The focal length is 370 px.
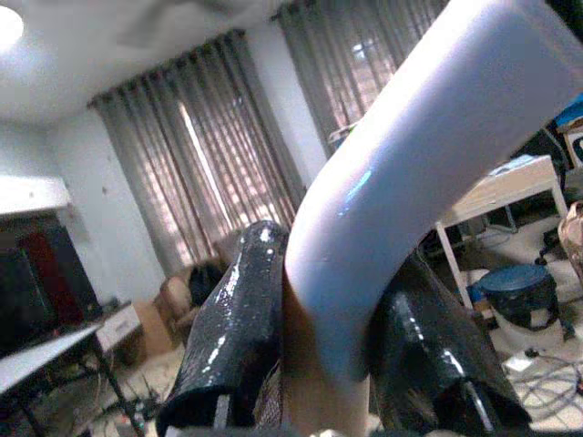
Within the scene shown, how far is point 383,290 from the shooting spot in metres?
0.065

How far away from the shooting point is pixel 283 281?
0.070 metres

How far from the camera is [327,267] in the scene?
6.4cm

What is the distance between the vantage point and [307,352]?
7.0cm

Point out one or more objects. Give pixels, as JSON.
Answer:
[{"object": "dustpan handle", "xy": [410, 172]}]

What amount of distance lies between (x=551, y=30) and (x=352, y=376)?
0.076 meters

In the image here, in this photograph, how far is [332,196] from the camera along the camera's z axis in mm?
63

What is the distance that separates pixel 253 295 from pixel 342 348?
21 millimetres

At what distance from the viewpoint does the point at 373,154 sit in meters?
0.060

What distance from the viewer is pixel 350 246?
0.062 m

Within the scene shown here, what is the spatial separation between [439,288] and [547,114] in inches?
1.60

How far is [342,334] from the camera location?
68 mm

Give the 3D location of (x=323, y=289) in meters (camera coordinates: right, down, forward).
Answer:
(0.006, 0.013, 0.065)

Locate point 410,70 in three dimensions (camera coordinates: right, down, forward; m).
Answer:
(0.020, -0.024, 0.062)
